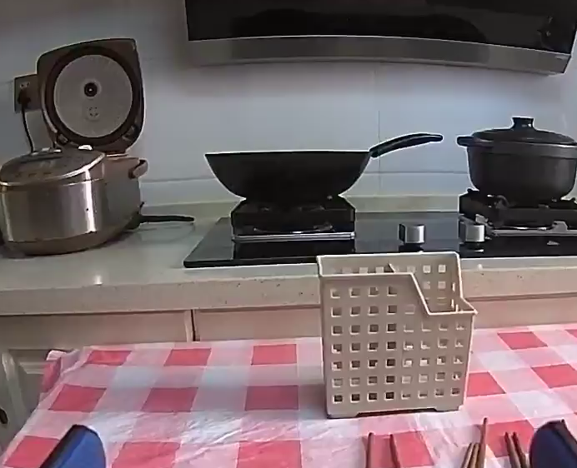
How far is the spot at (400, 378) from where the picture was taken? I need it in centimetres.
47.2
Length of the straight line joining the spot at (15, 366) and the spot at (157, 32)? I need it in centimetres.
84.8
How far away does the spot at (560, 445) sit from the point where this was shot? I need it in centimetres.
9.3
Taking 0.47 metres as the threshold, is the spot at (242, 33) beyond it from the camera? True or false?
true
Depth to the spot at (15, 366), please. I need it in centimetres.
70.5
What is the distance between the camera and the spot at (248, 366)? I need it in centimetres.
61.3
